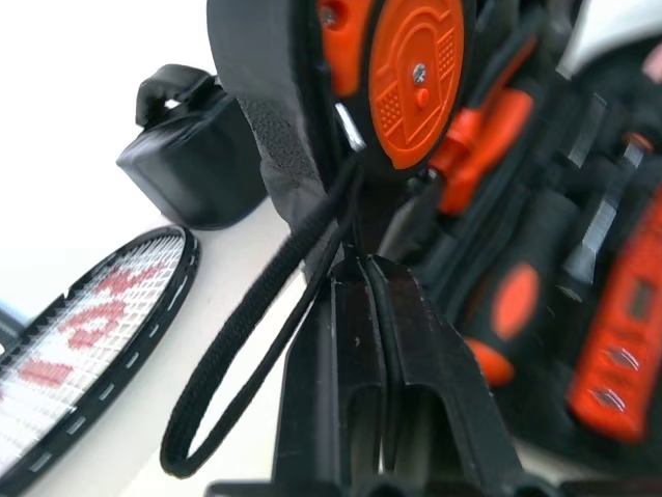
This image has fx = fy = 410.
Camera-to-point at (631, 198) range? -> 16.2 cm
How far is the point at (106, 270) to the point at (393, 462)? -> 50.4 cm
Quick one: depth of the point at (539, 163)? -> 18.8 cm
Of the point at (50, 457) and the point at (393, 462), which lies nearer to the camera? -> the point at (393, 462)
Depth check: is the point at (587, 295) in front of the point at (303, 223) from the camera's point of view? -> nope
